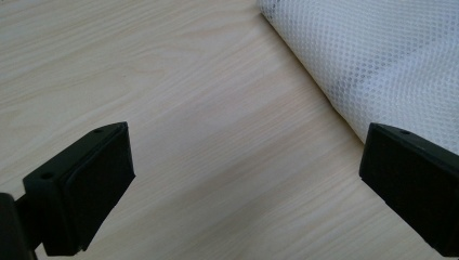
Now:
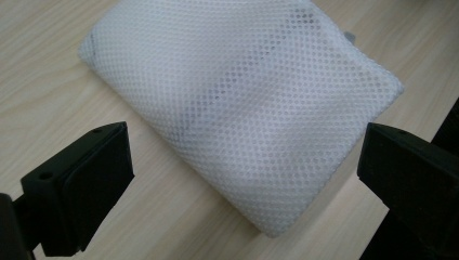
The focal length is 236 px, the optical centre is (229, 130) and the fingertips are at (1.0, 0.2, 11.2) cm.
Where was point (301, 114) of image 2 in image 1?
out of view
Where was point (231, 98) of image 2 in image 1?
[408, 64]
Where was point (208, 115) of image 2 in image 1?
[378, 77]
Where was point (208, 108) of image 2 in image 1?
[383, 69]
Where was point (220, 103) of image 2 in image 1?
[397, 67]
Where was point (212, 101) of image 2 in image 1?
[390, 63]
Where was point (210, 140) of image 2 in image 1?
[373, 100]
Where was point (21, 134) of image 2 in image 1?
[196, 54]
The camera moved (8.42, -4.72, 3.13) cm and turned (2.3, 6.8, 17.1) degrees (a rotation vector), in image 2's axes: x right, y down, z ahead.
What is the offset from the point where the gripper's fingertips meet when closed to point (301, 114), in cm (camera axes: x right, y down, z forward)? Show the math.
Same point in image 1: out of view, so can't triangulate
Depth ≈ 14.6 cm
Right of the camera = (x - centre x) · depth / focal length = (301 - 229) · 14.6 / 236 = 4.5 cm
Down from the camera = (y - centre y) · depth / focal length = (114 - 130) · 14.6 / 236 = -1.0 cm
Offset = (right, down, depth) - fingertips = (4.5, -1.0, 14.6) - (1.0, 0.2, 11.2) = (3.5, -1.2, 3.4) cm
Between the fingers? no
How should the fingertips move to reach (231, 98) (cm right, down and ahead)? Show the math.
Same point in image 1: (408, 64)
Lens distortion: small
Corrected for the turn = (408, 64) rotated by (-2.3, -6.8, -17.1) degrees = (343, 37)
Disparity in x = 343 - 231 = 112 px
Pixels from centre = 343 - 229 = 114 px
Depth = (focal length · move right - pixels from centre · move ahead) / disparity = (236 · 8.42 - 114 · 3.13) / 112 = (1987.12 - 356.82) / 112 = 1630.3 / 112 = 14.6 cm
Right of the camera = (x - centre x) · depth / focal length = (231 - 229) · 14.6 / 236 = 0.1 cm
Down from the camera = (y - centre y) · depth / focal length = (98 - 130) · 14.6 / 236 = -2.0 cm
Offset = (right, down, depth) - fingertips = (0.1, -2.0, 14.6) - (1.0, 0.2, 11.2) = (-0.9, -2.2, 3.4) cm
Between the fingers? no
